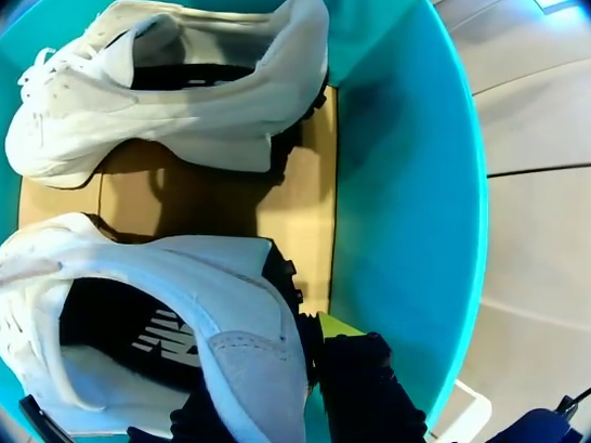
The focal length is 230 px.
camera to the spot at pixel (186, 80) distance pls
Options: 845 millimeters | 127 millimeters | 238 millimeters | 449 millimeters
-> 127 millimeters
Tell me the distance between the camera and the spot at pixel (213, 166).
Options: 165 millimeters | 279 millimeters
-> 165 millimeters
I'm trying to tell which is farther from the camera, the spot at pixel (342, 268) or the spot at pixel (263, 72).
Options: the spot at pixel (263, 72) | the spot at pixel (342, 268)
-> the spot at pixel (342, 268)
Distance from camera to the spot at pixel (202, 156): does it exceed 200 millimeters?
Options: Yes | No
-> No
